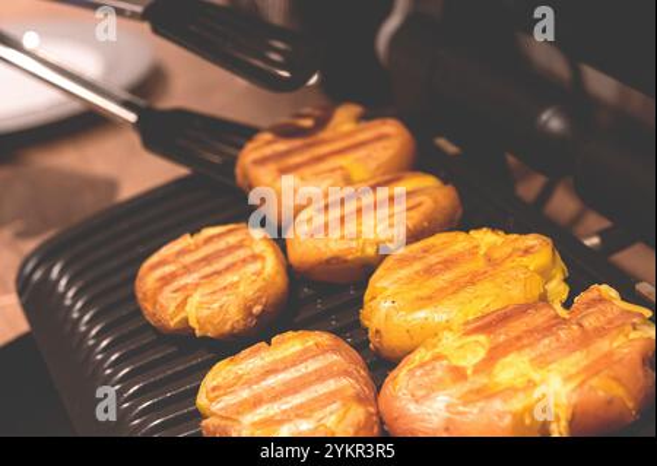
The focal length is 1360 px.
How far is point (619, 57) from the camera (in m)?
0.51
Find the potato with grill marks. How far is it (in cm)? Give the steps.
Position in the image: (456, 285)
Opposite edges: (361, 316), (558, 253)
Size in pixels = sqrt((558 - 361)^2 + (316 - 253)^2) = 207 px
Actual size: about 7.0 cm
Distance = focal length * actual size / size in pixels = 1360 * 7.0 / 207 = 46.0 cm
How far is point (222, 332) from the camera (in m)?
0.47
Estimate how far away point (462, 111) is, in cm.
55.2
